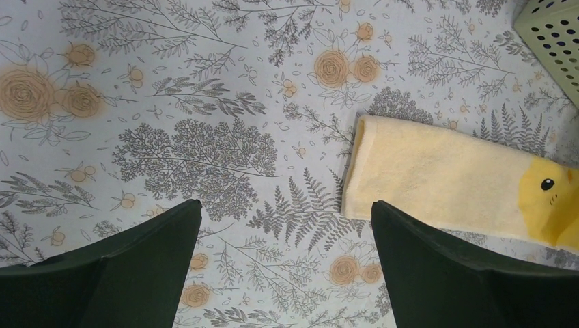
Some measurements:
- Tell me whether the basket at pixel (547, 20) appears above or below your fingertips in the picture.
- Above.
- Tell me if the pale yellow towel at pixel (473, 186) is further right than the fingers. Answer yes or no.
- Yes.
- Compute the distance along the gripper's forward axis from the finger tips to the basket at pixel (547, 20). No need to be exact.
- About 26 centimeters.
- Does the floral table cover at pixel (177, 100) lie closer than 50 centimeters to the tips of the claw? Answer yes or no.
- Yes.
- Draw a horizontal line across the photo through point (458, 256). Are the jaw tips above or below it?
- Above.
